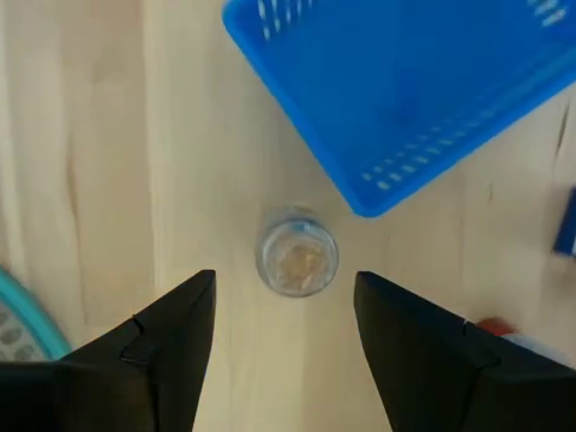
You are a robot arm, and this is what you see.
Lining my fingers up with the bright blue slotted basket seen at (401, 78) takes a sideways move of 75 mm to the right.
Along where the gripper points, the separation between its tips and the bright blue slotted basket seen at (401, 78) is 136 mm.
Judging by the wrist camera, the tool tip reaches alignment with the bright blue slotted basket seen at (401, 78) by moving up.
